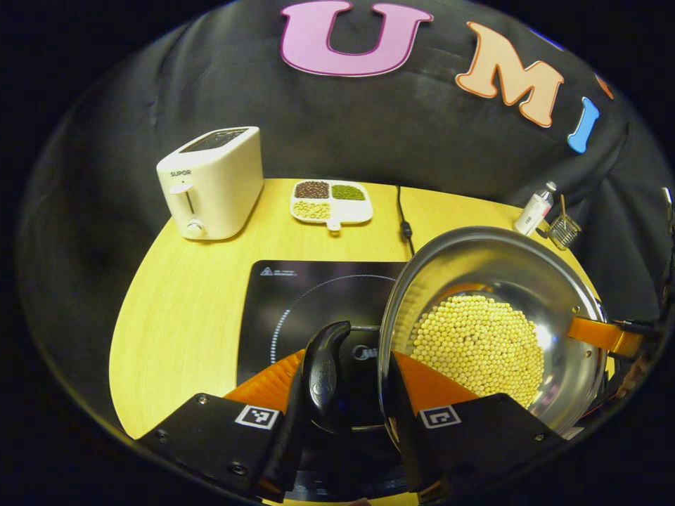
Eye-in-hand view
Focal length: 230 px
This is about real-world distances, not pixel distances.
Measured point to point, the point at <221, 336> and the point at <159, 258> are 20.4 cm apart.
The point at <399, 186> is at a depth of 51.4 cm.
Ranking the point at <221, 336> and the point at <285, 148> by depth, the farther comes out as the point at <285, 148>.
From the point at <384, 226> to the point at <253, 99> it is 42.2 cm.
